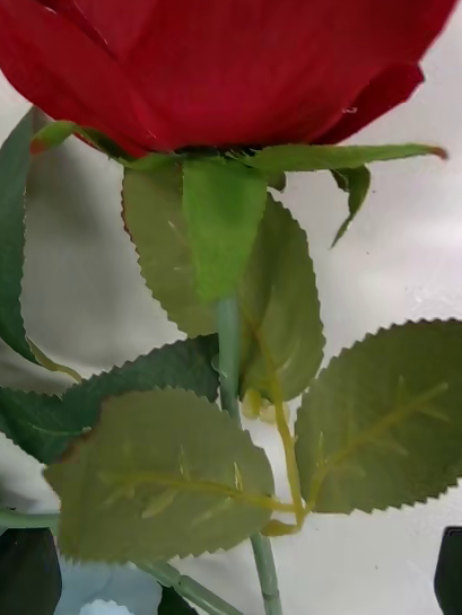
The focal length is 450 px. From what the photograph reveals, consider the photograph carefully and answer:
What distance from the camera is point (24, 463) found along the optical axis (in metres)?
0.154

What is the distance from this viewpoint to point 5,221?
106mm

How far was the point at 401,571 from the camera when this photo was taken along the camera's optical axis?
0.526 ft

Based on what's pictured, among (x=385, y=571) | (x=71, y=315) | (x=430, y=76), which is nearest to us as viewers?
(x=430, y=76)

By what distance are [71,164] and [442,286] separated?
0.111 meters

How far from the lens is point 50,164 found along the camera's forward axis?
0.409ft

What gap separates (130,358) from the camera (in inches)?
5.54

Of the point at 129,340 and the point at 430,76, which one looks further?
the point at 129,340

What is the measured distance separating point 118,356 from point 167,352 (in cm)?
4.1

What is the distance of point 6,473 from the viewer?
156mm

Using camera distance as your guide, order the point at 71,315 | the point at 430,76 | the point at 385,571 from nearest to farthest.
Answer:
the point at 430,76, the point at 71,315, the point at 385,571

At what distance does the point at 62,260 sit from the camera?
0.132m

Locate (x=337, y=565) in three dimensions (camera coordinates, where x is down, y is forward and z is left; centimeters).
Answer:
(9.7, 16.1, -4.0)

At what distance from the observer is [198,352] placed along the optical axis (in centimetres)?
10.6

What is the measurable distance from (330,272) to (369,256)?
0.012 m

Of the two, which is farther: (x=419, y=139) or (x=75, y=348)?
(x=75, y=348)

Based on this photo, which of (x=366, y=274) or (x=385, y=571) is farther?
(x=385, y=571)

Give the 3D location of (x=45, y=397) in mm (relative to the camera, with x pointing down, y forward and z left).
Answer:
(26, 125, 52)

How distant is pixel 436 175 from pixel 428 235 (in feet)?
0.053

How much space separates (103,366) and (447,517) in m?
0.130

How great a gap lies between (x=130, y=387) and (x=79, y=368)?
45mm

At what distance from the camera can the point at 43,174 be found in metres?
0.126

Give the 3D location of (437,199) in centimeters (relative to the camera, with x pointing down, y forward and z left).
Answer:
(-3.0, 12.1, -5.7)
